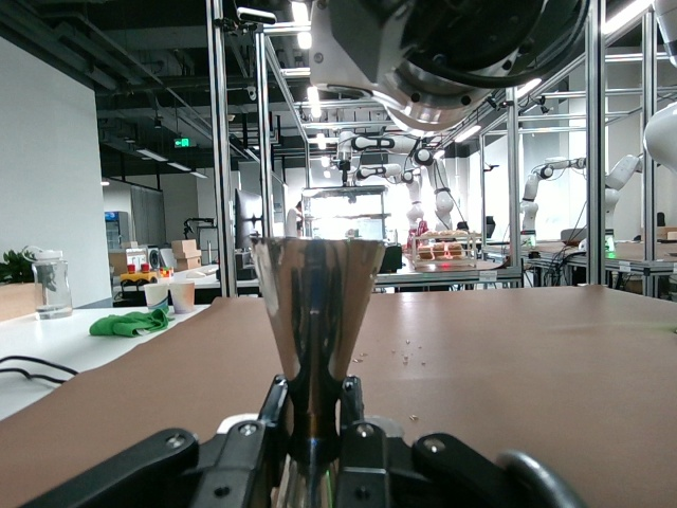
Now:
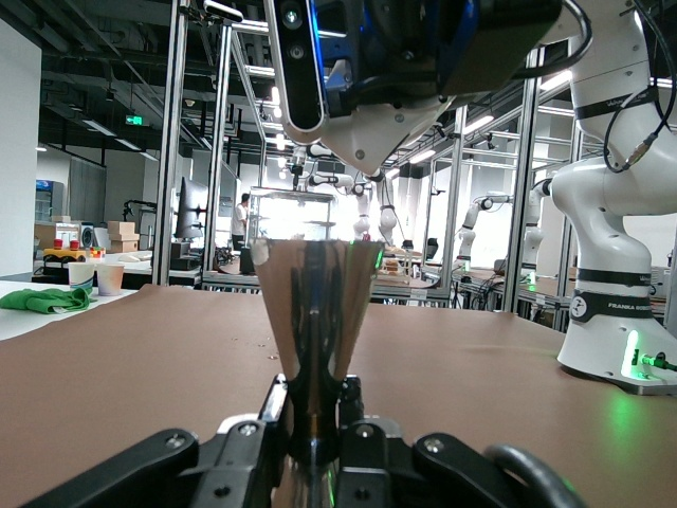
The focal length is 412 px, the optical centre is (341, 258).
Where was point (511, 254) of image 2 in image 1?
[591, 221]
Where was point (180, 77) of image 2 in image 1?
[223, 92]
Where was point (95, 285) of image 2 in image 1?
[171, 304]
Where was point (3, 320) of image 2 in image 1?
[96, 347]
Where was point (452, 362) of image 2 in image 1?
[552, 347]
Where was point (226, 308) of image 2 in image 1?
hidden
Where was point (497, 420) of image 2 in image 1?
[632, 411]
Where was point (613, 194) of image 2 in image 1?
out of view
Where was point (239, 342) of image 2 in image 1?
hidden
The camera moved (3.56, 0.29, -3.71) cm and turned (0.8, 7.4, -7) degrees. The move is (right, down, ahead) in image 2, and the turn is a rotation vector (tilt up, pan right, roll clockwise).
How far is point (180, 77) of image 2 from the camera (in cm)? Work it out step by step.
Match in image 1: (223, 92)
Lens distortion: small
With the camera's turn undone = (223, 92) rotated by (-0.8, -7.4, 7) degrees = (186, 75)
Disparity in x = 186 - 180 = 6 px, too small to triangulate
Estimated depth ≈ 124.0 cm
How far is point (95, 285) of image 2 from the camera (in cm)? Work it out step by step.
Match in image 1: (171, 304)
Lens distortion: small
With the camera's turn undone = (171, 304) rotated by (-0.8, -7.4, 7) degrees = (100, 287)
Disparity in x = 100 - 95 = 5 px, too small to triangulate
Estimated depth ≈ 116.2 cm
